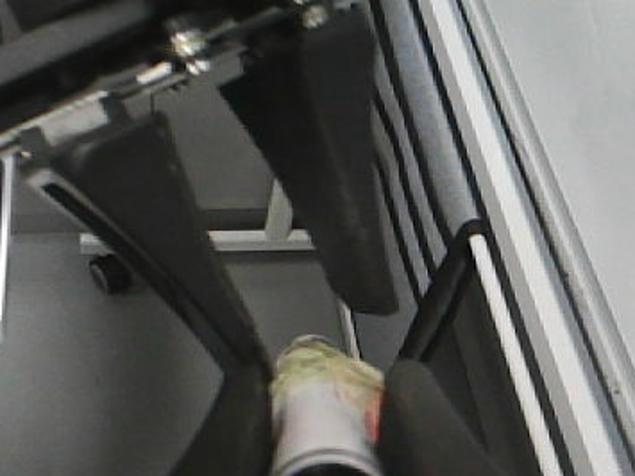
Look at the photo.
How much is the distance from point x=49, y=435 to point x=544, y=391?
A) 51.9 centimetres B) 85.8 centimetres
B) 85.8 centimetres
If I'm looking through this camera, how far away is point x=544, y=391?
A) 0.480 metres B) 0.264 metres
A) 0.480 metres
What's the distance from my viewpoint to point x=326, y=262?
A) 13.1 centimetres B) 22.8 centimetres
B) 22.8 centimetres
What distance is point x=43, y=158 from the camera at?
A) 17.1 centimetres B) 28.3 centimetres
A) 17.1 centimetres
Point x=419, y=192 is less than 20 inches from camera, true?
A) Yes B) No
B) No
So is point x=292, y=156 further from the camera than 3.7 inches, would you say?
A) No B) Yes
B) Yes
